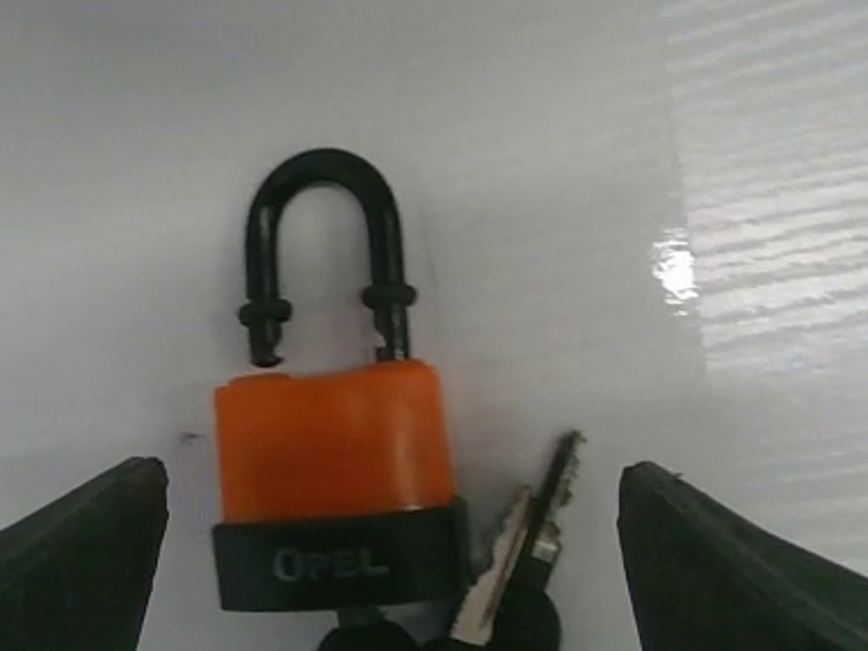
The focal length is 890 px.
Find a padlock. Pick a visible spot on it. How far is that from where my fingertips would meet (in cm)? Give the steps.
Where the fingertips would meet: pixel (387, 475), depth: about 14.9 cm
Padlock: pixel (341, 505), depth: about 15.6 cm
Forward = object depth - fingertip depth = 15.6 - 14.9 = 0.7 cm
Right of the fingertips: about -0.8 cm
Down from the fingertips: about 0.6 cm
Total distance = sqrt(forward^2 + right^2 + down^2) = sqrt(0.7^2 + (-0.8)^2 + 0.6^2) = 1.2 cm
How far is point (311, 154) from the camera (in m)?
0.17
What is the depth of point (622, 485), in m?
0.15
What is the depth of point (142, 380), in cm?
18.4
